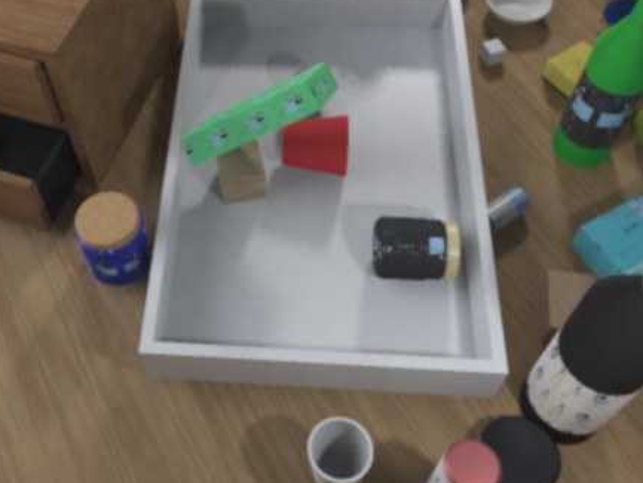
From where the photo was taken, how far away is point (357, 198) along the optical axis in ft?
3.576

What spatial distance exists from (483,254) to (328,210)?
0.215 metres

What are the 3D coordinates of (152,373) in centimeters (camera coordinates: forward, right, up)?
(94.0, -20.0, -15.6)

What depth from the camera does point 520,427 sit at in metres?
0.913

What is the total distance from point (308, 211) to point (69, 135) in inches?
13.06

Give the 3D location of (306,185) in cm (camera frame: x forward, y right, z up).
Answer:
(109.7, -2.1, 7.7)

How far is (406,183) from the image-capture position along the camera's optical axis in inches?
43.55

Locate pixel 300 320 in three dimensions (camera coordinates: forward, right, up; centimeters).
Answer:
(99.6, -2.7, -9.6)

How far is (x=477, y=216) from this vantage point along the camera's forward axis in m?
0.999

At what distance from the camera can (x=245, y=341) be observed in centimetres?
97.8

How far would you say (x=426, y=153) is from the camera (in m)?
1.133

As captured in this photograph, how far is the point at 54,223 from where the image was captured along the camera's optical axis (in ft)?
3.443

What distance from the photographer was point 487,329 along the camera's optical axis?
3.060 ft

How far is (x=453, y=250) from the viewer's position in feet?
3.202
